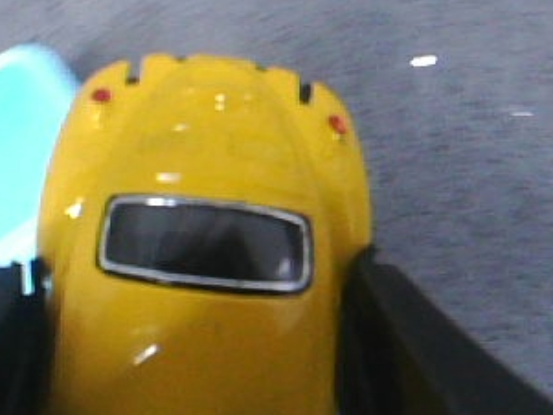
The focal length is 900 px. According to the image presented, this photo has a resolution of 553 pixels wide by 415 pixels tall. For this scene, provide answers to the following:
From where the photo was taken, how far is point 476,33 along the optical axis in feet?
1.174

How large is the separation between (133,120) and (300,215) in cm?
2.5

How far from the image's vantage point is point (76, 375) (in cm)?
10.8

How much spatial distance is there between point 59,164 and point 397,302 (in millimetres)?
47

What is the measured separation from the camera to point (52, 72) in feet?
0.895

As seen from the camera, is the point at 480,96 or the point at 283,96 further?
the point at 480,96

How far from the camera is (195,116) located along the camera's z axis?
0.377ft

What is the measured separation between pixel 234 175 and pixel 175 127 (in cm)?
1.0

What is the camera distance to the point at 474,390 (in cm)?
9.0

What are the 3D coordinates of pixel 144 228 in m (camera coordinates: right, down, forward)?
(-0.016, 0.003, 0.108)

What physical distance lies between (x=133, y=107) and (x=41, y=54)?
16.8 centimetres

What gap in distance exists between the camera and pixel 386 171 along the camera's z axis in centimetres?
35.4

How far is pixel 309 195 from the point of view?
0.115m

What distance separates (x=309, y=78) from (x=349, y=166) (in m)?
0.246

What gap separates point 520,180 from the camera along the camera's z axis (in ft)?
1.131

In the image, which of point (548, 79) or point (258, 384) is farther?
point (548, 79)

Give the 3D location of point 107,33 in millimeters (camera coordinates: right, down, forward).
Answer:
(-74, -76, 386)

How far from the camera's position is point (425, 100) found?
0.357 metres

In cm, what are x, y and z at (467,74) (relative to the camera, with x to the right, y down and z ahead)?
(7.4, -5.2, 35.6)

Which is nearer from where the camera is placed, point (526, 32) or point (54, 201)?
point (54, 201)

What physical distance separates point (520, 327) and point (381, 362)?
241mm
